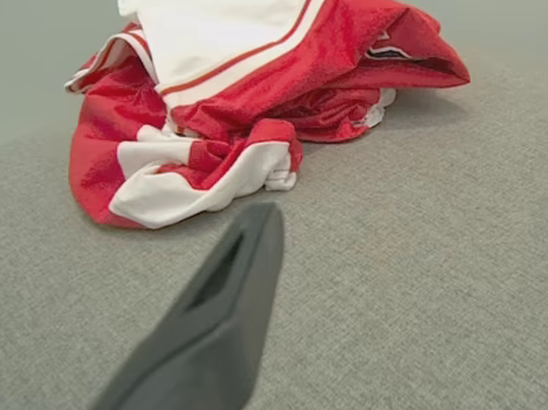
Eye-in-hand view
The distance from the camera to the spot at pixel (114, 209) is 36 centimetres.
Along the camera's viewing axis, the spot at pixel (435, 189) is 35 centimetres out.
Of the spot at pixel (513, 198) and the spot at pixel (369, 329), the more remote from the camera is the spot at pixel (513, 198).
The camera sees the spot at pixel (248, 341) at a depth of 9 centimetres.
Measured in 3D, the distance from the spot at pixel (369, 329) to the spot at pixel (509, 60) is 33 centimetres.
In this image, the depth of the spot at pixel (509, 60) is roughly 52 centimetres.
